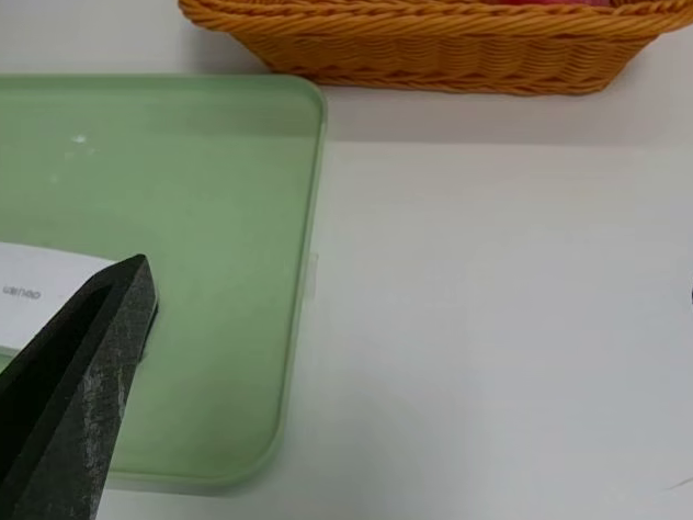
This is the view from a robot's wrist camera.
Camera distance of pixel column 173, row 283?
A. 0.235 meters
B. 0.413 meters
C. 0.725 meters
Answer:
B. 0.413 meters
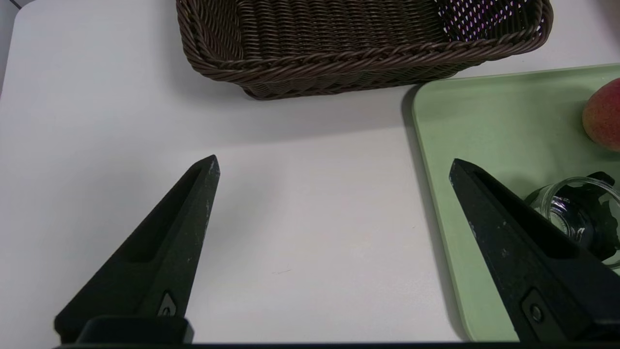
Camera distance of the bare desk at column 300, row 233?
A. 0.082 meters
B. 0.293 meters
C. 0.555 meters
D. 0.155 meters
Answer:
B. 0.293 meters
